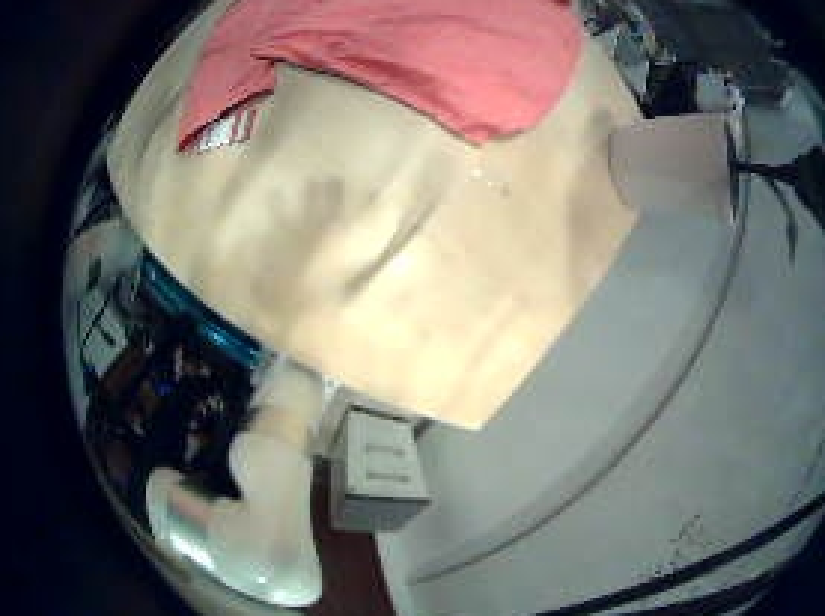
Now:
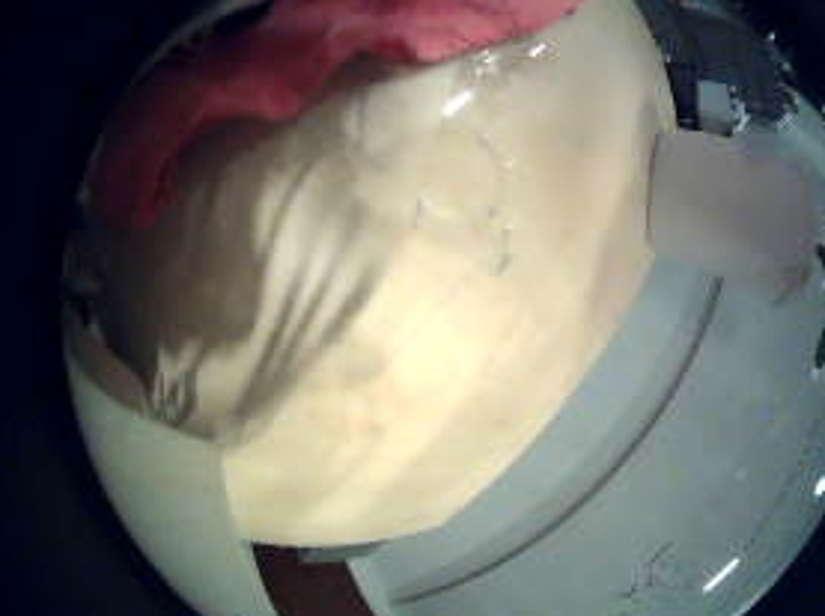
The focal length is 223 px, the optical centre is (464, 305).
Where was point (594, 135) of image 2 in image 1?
[548, 141]
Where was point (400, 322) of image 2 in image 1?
[470, 207]
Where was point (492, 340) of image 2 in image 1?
[507, 227]
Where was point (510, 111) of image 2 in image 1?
[504, 140]
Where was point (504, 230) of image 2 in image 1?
[506, 180]
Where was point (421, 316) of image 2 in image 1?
[477, 206]
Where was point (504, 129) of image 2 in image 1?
[502, 146]
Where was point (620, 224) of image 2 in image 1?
[582, 184]
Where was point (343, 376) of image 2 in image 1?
[449, 223]
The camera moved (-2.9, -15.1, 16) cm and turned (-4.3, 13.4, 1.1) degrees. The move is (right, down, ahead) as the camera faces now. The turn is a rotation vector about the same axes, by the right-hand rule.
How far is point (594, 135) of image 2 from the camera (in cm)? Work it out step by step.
Match in image 1: (548, 141)
Lens distortion: too large to triangulate
Depth ≈ 10.7 cm
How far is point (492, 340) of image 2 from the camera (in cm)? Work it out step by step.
Match in image 1: (507, 227)
Lens distortion: small
Corrected for the turn = (507, 227) rotated by (4.3, -13.4, -1.1) degrees = (453, 209)
Disparity in y = 209 - 340 = -131 px
Pixels from centre = 209 - 305 = -96 px
Depth = (focal length · move down - pixels from centre · move ahead) / disparity = (223 · (-15.1) - (-96) · 16) / (-131) = (-3367.3 - (-1536)) / (-131) = -1831.3 / (-131) = 14.0 cm
